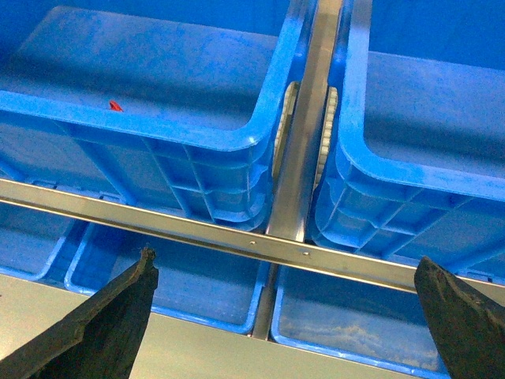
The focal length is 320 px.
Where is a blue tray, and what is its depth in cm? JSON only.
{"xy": [207, 287], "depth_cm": 80.1}
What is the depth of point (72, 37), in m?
0.481
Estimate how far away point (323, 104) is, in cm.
39.9
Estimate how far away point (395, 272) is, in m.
0.317
